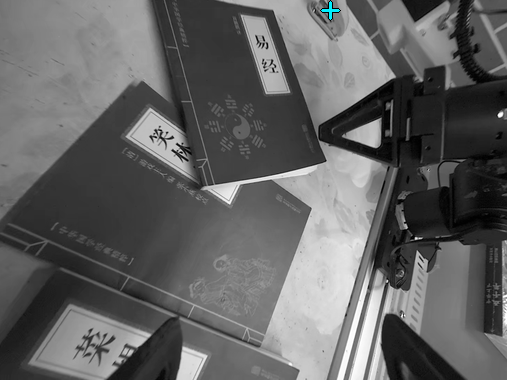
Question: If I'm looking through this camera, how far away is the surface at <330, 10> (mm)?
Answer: Approx. 329 millimetres

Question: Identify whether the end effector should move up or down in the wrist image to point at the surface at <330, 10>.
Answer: Up

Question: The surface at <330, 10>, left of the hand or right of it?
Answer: Right

